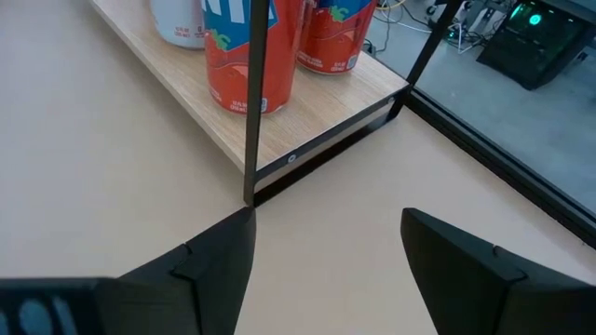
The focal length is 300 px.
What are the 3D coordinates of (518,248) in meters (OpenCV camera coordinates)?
(0.189, 0.070, 0.262)

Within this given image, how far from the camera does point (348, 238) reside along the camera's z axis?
0.242 metres

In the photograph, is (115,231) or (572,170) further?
(572,170)

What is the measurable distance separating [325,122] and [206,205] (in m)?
0.118

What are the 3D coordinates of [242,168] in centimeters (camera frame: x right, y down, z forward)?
(-4.2, 0.0, 21.6)

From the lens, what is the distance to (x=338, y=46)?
0.265m

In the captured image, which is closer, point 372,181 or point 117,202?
point 117,202

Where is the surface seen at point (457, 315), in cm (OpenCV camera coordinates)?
(3.8, 3.6, 7.4)

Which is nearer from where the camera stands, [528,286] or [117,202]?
[528,286]

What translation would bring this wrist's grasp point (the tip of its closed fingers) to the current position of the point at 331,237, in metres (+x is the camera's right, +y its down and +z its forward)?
(0.013, 0.036, 0.131)

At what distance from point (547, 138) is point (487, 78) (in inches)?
23.79

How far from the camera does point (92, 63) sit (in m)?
0.323

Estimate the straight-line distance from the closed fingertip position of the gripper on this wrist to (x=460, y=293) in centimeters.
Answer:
4.7

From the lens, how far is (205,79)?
0.260 meters

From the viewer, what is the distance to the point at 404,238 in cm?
10.3

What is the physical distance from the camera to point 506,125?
1793 mm

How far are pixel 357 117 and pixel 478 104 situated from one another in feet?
6.457

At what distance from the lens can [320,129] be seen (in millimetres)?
247

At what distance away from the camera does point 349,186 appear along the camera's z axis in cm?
27.7

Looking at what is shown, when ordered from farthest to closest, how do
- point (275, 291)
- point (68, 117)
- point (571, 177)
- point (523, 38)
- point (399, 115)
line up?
point (523, 38) → point (571, 177) → point (399, 115) → point (68, 117) → point (275, 291)

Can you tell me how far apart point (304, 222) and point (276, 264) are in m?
0.042

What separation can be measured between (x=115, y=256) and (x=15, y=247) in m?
0.063

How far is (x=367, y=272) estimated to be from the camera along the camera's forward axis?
0.226 metres

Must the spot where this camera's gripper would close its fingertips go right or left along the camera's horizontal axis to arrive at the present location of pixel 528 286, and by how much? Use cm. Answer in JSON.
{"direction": "right", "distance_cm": 3.2}

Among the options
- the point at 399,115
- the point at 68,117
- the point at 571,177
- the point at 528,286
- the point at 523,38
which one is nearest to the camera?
the point at 528,286

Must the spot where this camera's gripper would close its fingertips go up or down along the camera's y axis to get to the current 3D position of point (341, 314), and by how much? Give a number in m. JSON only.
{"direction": "down", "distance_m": 0.080}

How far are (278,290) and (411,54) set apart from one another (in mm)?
2245
